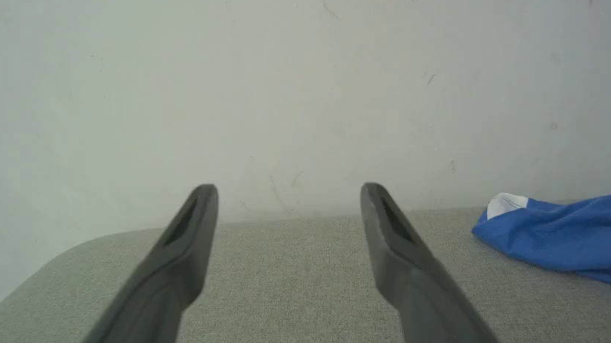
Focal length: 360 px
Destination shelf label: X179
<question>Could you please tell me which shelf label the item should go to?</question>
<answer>The item should go to the shelf labelled X179.</answer>
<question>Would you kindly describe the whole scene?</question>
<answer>Two dark, blurry gripper fingers reach into view from the bottom over a speckled grey surface. A crumpled blue cloth item with a white patch lies at the right edge. Behind the surface is a plain, pale wall with a few faint marks.</answer>
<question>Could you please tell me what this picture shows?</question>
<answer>It shows a robot gripper's two dark fingers above a grey surface, with a piece of blue fabric to the right and a pale wall behind.</answer>
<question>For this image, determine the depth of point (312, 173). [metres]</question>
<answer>0.507 meters or so.</answer>
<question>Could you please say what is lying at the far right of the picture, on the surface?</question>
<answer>A crumpled blue cloth item</answer>
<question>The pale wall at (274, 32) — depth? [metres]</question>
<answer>Its depth is about 0.422 meters.</answer>
